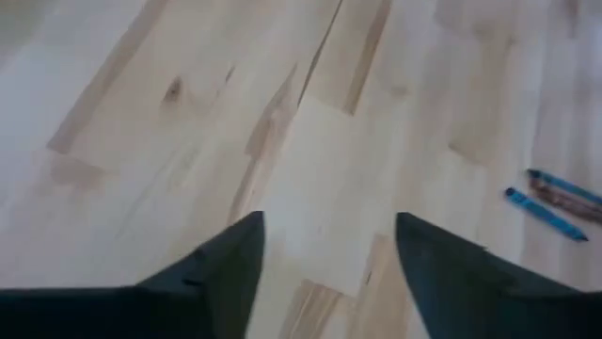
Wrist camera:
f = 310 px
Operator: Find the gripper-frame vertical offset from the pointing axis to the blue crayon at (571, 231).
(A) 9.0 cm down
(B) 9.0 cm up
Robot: A
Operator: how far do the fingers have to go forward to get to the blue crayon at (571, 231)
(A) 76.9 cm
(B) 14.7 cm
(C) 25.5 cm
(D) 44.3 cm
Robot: B
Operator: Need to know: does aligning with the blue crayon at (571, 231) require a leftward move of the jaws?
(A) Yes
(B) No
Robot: B
